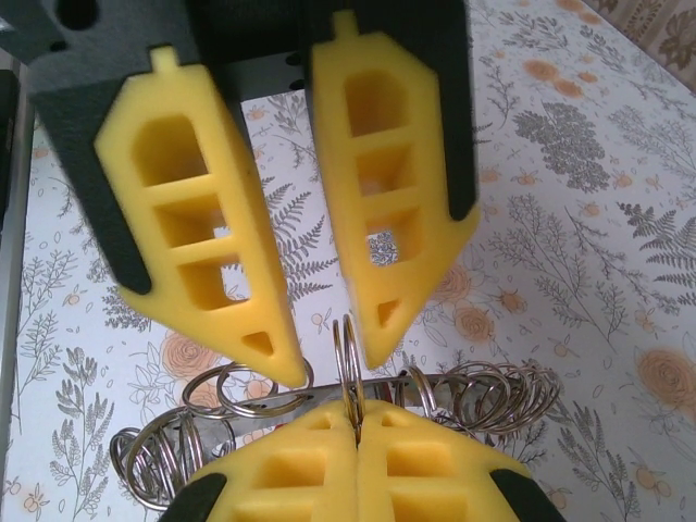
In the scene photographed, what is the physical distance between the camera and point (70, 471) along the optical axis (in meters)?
0.251

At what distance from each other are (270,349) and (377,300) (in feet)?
0.076

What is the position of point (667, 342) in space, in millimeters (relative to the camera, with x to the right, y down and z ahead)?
(238, 61, 316)

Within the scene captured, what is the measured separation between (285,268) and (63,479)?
192mm

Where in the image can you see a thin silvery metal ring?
(352, 370)

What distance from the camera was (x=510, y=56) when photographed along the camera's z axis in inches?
20.16

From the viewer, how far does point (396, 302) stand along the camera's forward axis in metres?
0.084

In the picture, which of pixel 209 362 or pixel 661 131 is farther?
pixel 661 131

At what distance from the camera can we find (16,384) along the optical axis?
0.907 feet

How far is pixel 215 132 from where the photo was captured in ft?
0.224

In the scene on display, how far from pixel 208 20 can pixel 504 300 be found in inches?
11.67

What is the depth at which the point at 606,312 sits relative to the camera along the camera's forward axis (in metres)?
0.326

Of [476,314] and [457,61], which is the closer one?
[457,61]

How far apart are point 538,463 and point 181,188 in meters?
0.282

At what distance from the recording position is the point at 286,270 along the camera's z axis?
0.334 metres

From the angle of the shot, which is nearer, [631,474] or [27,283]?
[631,474]

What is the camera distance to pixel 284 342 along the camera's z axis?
0.266ft

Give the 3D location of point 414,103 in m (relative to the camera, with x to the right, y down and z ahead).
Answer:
(0.011, -0.027, 0.072)
